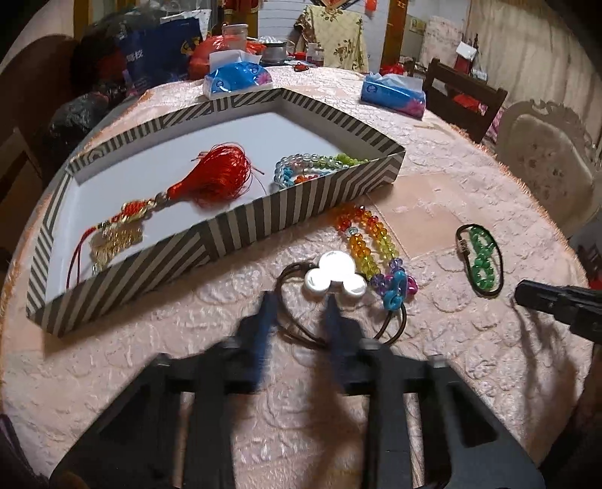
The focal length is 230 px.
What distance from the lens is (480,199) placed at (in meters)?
0.211

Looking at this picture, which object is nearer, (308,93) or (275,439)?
(275,439)

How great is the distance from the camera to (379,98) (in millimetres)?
371

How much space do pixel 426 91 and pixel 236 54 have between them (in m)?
0.870

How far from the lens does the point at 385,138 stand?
0.193 meters

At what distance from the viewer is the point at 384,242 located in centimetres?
15.7

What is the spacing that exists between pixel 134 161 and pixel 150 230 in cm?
14.0

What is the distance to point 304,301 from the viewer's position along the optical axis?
129 millimetres

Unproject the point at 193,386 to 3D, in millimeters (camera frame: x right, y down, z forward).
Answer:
(-37, 49, 65)

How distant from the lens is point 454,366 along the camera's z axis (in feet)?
0.337

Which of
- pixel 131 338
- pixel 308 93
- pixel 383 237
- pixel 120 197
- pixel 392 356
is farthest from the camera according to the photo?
pixel 308 93

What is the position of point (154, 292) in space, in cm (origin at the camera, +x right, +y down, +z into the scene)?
(-9.1, 2.9, 12.5)

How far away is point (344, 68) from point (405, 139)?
2.891 meters

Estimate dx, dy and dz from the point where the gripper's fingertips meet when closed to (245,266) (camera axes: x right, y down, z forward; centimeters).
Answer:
(-3.2, -2.2, 1.1)

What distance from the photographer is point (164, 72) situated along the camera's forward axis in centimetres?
51.7

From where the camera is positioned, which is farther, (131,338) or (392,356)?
(131,338)

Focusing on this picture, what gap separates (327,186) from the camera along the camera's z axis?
0.151 meters

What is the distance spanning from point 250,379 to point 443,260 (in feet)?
0.510

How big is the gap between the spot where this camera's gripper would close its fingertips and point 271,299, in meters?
0.019

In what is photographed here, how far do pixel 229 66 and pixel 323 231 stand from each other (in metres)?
0.422

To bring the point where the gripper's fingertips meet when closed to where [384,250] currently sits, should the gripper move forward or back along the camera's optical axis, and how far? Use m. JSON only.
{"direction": "forward", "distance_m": 0.022}

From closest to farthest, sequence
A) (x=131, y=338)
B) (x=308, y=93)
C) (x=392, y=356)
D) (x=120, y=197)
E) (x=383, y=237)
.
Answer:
(x=392, y=356)
(x=131, y=338)
(x=383, y=237)
(x=120, y=197)
(x=308, y=93)

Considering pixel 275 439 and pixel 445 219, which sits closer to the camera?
pixel 275 439

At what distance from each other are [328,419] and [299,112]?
32.9cm

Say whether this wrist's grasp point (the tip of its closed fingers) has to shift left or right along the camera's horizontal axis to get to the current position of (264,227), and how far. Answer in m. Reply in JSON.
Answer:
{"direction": "left", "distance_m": 0.021}

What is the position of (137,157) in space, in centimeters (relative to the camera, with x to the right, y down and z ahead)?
(-20.0, -11.1, 22.4)

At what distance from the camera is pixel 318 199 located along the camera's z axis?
0.517 ft
